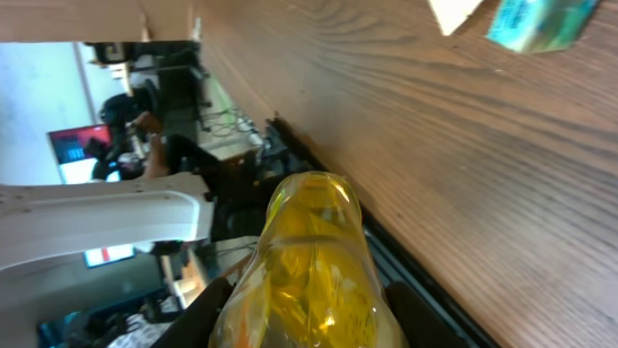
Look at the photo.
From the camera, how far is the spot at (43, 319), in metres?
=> The spot at (43, 319) sits about 3.413 m away.
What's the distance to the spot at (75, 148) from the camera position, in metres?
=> Roughly 2.690 m from the viewpoint.
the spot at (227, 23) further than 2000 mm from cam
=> No.
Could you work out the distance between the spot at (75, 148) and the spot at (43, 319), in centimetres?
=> It's about 181.3 cm.
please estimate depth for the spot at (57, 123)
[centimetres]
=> The spot at (57, 123) sits about 362.6 cm away.
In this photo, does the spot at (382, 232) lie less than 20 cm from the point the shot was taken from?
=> No.
